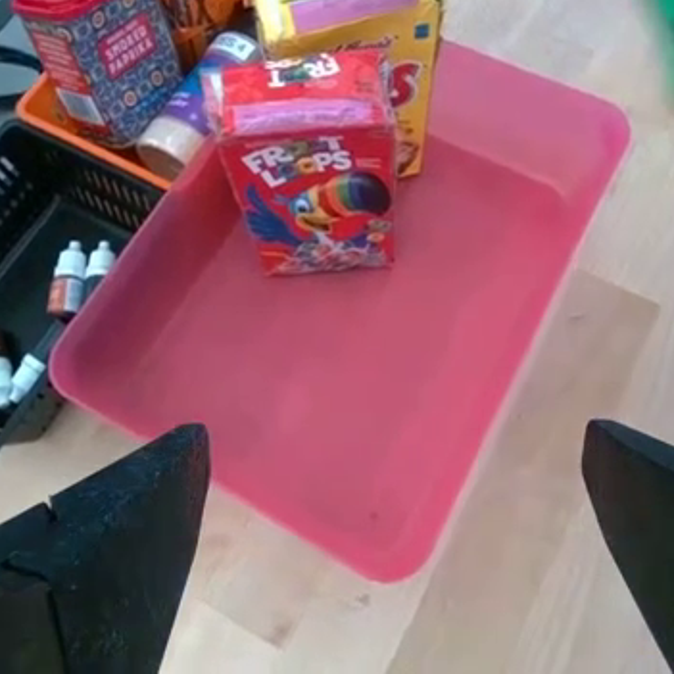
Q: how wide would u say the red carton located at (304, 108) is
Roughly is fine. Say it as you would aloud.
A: Seven centimetres.
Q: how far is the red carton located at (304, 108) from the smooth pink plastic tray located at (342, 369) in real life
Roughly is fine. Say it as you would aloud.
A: Fourteen centimetres.
